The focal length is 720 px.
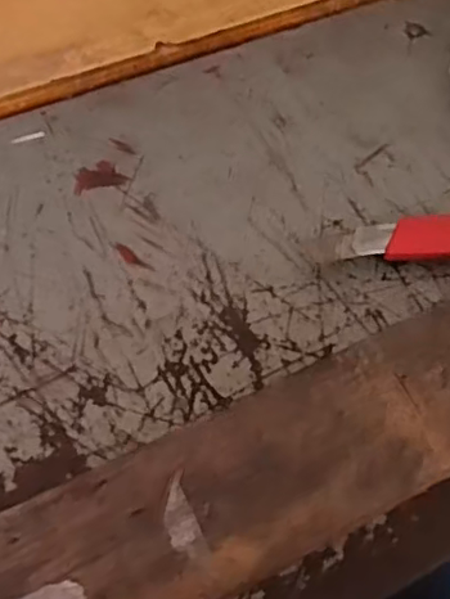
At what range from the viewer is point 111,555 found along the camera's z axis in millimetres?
302

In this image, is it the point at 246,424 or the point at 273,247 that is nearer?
the point at 246,424

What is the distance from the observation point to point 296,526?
0.308 metres

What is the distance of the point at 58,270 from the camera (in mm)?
418

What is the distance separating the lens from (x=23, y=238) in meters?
0.430

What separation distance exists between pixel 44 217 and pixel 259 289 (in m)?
0.136

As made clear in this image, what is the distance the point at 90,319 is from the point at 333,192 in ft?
0.541

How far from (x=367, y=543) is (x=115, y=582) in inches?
4.78

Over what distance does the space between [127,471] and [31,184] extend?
209 mm

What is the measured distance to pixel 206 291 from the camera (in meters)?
0.412

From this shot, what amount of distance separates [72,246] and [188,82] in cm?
14.9

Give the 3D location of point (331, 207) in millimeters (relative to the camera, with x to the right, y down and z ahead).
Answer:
(65, -57, 438)

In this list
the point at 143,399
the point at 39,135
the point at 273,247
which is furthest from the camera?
the point at 39,135

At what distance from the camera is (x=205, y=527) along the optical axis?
1.009 feet

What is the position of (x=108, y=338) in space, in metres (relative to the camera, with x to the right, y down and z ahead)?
(-0.062, 0.020, 0.400)

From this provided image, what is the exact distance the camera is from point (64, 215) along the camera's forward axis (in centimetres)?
43.7

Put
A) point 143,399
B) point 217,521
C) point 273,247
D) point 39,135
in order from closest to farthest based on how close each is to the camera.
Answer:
point 217,521
point 143,399
point 273,247
point 39,135

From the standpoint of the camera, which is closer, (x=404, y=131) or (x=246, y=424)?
(x=246, y=424)

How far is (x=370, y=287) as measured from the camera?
41.2cm

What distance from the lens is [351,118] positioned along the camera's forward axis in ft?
1.548

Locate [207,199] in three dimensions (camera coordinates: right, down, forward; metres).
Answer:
(-0.010, -0.061, 0.441)

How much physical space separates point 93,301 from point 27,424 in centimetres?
7.3

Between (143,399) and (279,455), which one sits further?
(143,399)
